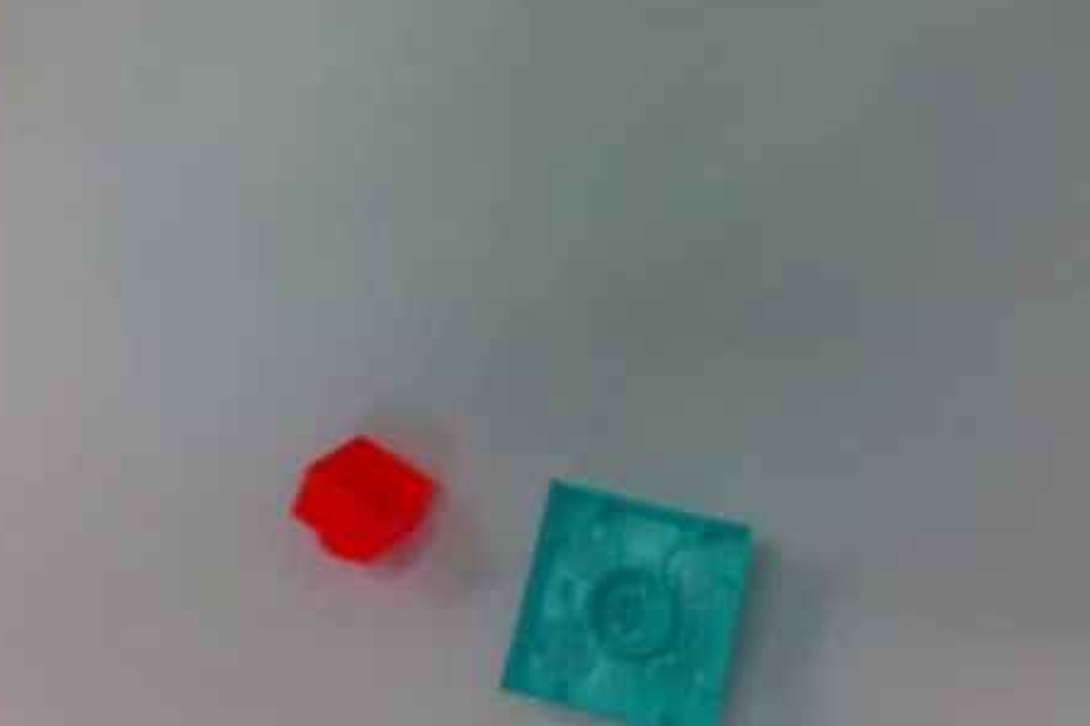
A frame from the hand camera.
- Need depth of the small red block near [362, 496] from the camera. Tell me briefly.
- Approximately 0.229 m.
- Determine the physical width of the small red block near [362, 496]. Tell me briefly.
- Close to 0.019 m.
